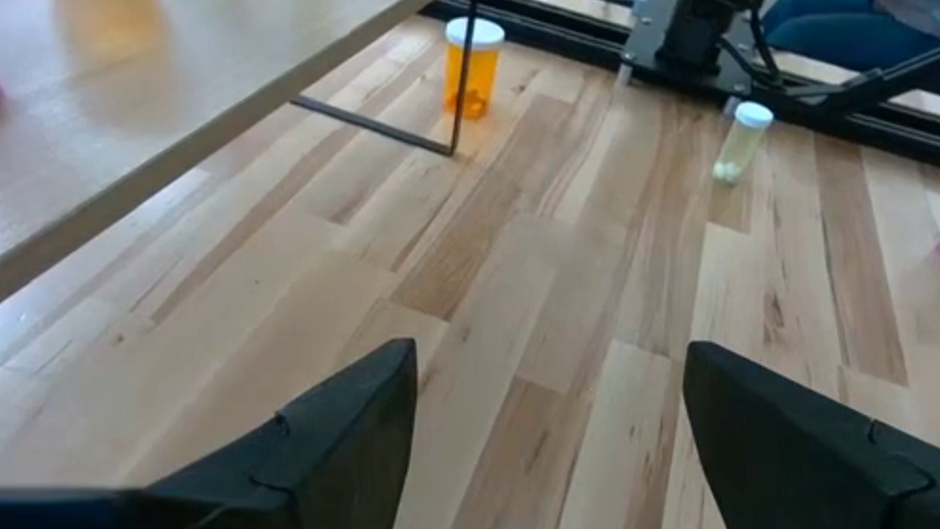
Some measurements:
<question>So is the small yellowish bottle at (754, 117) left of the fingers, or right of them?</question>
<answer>right</answer>
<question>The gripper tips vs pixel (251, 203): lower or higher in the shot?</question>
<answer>lower</answer>
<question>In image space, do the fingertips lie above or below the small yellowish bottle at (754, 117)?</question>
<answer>below</answer>
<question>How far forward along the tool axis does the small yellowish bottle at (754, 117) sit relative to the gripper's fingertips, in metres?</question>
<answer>0.380m</answer>
